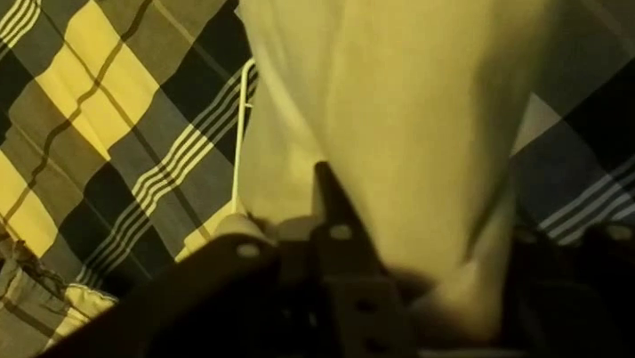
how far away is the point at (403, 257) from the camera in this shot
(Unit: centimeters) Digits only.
13.3
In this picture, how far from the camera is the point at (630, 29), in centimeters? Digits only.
53.5
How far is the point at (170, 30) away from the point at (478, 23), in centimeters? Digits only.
66.1
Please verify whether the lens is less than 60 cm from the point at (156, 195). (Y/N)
N.
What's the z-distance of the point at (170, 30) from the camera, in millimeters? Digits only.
738
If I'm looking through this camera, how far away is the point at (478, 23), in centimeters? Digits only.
12.5
